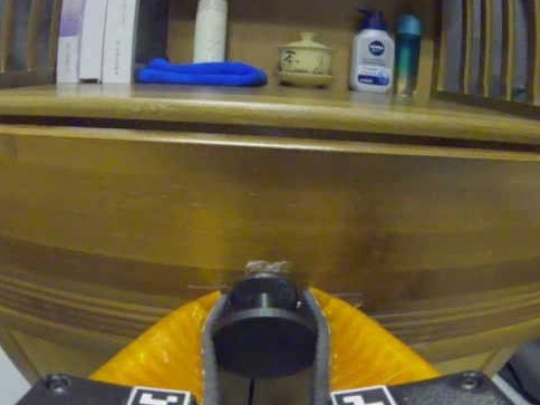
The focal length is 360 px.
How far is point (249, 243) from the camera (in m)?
0.14
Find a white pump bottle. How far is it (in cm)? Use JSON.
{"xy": [212, 6], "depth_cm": 46.0}
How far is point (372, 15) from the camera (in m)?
0.49
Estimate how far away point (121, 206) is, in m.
0.14
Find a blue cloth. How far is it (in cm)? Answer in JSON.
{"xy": [222, 73], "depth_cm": 39.9}
